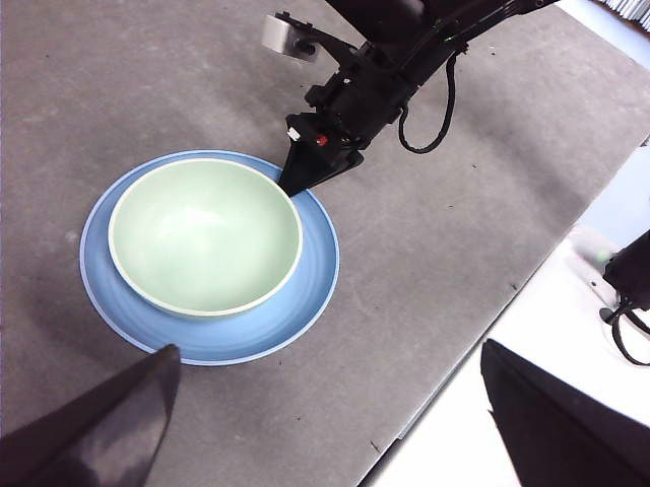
[request] What is the distance between the camera and the green bowl at pixel [204, 236]? A rough figure will do.
[reply] Around 40 cm.
[request] In this photo, does point [580, 159] lie less than 40 cm from the point the shot was taken from? Answer yes or no.
[reply] No.
[request] closest to cam between the blue plate at pixel [317, 266] and point [177, 93]?
[reply] The blue plate at pixel [317, 266].
[request] i need the depth for point [136, 308]
A rough figure will do.
[reply] Around 35 cm.
[request] Which of these is closer to the viewer: point [80, 288] or point [570, 403]?
[reply] Point [570, 403].
[request] How far is point [588, 143] from me, looking through this camera? A rough figure will do.
[reply] Around 64 cm.
[request] From this vantage point, how far off is point [38, 390]? A rough figure will do.
[reply] Around 31 cm.
